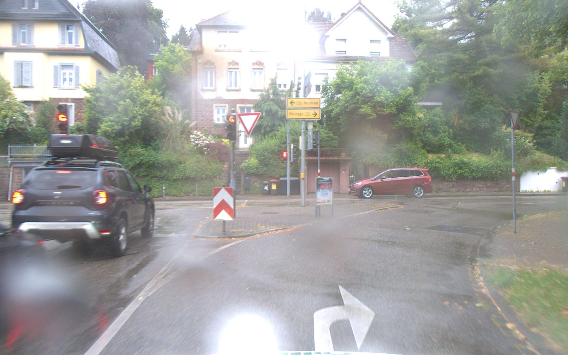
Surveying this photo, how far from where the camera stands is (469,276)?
7.12 metres

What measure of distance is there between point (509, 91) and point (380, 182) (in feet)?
84.7

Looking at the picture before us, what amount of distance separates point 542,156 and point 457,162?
670cm

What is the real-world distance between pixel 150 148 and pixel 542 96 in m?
35.8

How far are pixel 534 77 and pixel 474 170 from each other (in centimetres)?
1823

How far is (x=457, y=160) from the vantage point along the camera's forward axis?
3345 cm

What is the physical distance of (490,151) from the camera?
38407 mm

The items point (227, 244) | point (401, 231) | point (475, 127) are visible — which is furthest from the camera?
point (475, 127)

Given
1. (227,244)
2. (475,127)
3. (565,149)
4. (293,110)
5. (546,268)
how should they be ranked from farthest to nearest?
(475,127)
(565,149)
(293,110)
(227,244)
(546,268)

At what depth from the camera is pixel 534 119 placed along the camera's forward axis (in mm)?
44682

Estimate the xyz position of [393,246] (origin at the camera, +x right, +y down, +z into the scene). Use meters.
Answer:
(2.11, 1.39, 9.63)

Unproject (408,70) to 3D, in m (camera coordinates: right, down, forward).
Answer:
(10.66, -8.75, 42.28)

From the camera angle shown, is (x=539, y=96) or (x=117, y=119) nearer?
(x=117, y=119)

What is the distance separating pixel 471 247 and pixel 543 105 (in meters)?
50.9

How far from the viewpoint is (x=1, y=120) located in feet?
106

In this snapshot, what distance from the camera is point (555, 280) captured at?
18.4ft

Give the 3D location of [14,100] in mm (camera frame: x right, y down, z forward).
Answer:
(-19238, -4969, 33523)

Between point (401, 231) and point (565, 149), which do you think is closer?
point (401, 231)

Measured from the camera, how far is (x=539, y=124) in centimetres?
4272

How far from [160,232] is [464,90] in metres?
38.1

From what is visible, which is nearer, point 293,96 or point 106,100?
point 293,96

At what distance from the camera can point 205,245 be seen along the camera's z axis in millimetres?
9533

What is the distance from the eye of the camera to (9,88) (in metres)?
39.5
